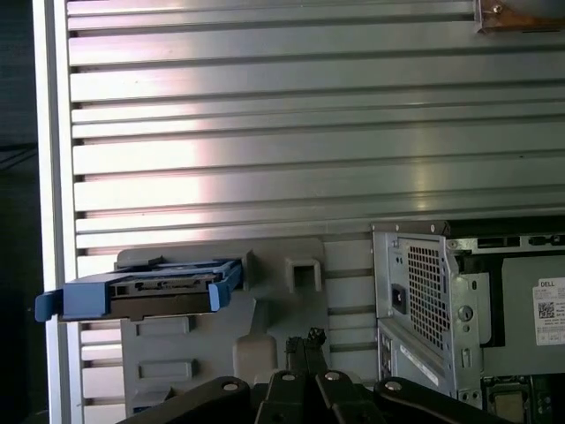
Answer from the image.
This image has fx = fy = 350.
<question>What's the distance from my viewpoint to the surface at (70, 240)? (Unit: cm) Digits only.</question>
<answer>37.2</answer>
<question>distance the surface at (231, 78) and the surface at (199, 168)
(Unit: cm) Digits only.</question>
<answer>10.5</answer>
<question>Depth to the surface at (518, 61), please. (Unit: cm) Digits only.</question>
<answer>38.8</answer>
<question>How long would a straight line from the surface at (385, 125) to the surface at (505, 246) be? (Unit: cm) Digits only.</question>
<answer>20.8</answer>
